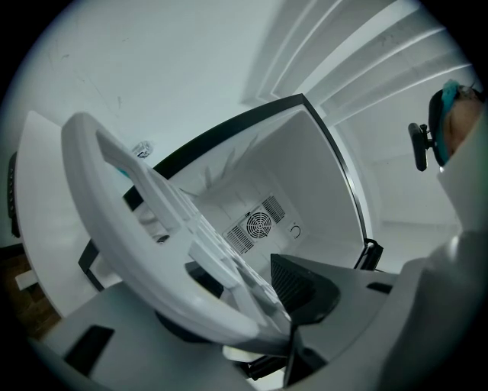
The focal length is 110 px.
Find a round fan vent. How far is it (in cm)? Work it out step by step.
Pixel: (258, 225)
Endpoints: (258, 212), (258, 238)
Size in pixels = 238 - 212 = 26 px
Physical size ≈ 8.2 cm
Depth = focal length * physical size / size in pixels = 110 * 8.2 / 26 = 34.7 cm
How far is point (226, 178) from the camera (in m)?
0.320
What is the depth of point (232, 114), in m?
0.665
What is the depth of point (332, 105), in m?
1.129
